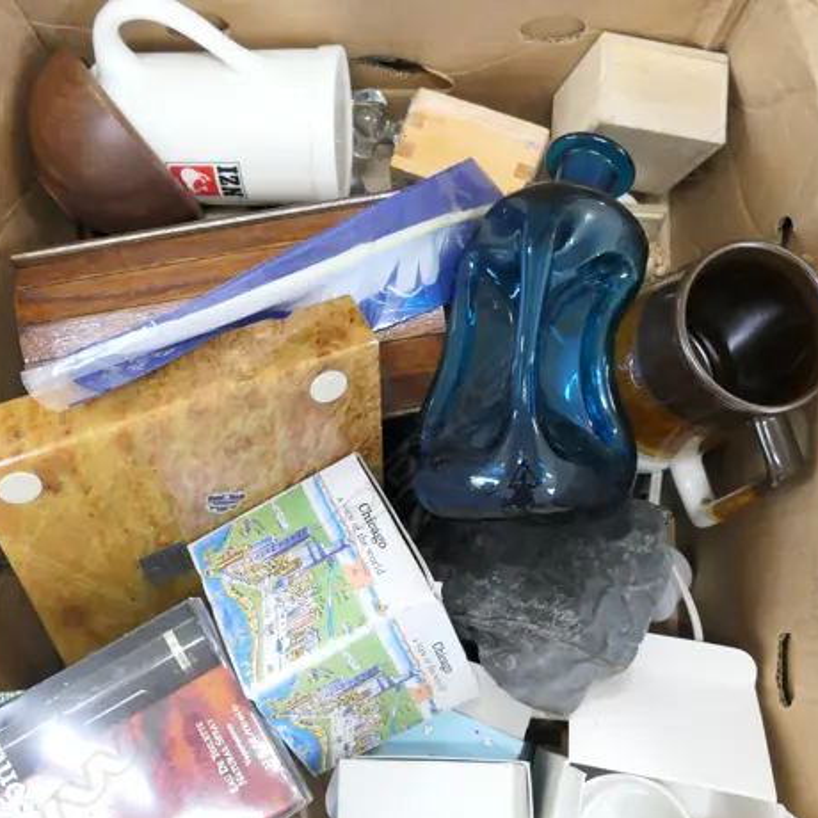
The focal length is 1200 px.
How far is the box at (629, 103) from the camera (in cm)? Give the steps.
Edges: (551, 113), (727, 113)
Real span ~ 9.9 cm
Span in pixels = 727 - 551 = 176 px
Distance from the camera = focal length * real span / span in pixels = 1200 * 9.9 / 176 = 67.5 cm
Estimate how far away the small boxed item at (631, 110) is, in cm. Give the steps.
Edges: (552, 113), (727, 113)
Real span ~ 9.9 cm
Span in pixels = 727 - 552 = 175 px
Distance from the camera = focal length * real span / span in pixels = 1200 * 9.9 / 175 = 67.9 cm
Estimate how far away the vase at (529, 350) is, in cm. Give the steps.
Edges: (556, 138), (536, 516)
Real span ~ 20.5 cm
Span in pixels = sqrt((556 - 536)**2 + (516 - 138)**2) = 379 px
Distance from the camera = focal length * real span / span in pixels = 1200 * 20.5 / 379 = 64.9 cm
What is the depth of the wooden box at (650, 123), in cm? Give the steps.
Edges: (552, 113), (727, 113)
Real span ~ 9.9 cm
Span in pixels = 727 - 552 = 175 px
Distance from the camera = focal length * real span / span in pixels = 1200 * 9.9 / 175 = 67.9 cm
